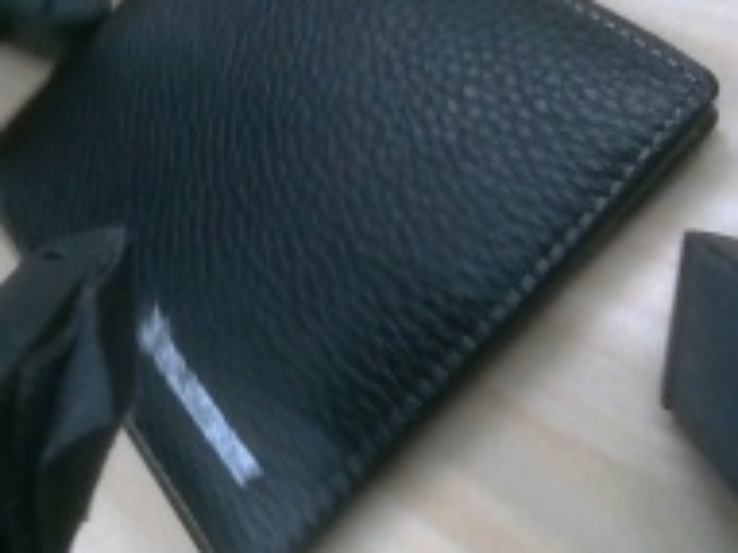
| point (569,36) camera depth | 5.4 inches |
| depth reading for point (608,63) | 5.2 inches |
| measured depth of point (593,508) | 4.7 inches |
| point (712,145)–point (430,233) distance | 1.8 inches |
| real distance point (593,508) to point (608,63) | 2.6 inches |
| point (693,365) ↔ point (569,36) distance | 2.6 inches |
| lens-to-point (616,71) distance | 5.2 inches |
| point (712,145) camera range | 5.1 inches |
